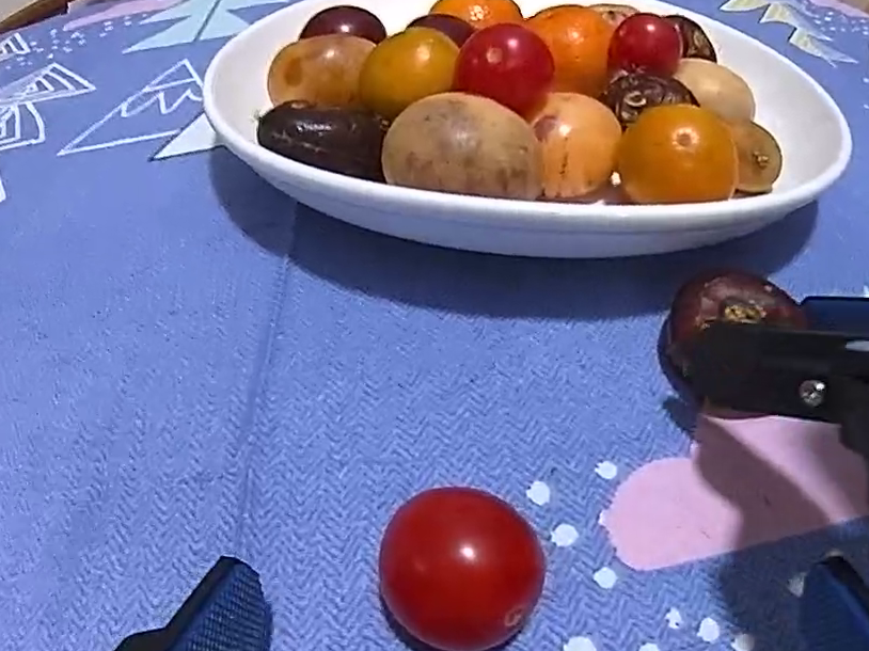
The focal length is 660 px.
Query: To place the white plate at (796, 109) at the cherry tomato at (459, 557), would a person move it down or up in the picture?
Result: down
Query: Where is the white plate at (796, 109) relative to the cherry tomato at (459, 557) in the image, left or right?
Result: right
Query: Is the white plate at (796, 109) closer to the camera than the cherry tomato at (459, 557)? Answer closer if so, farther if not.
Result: farther
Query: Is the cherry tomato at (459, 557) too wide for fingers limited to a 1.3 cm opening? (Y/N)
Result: Y
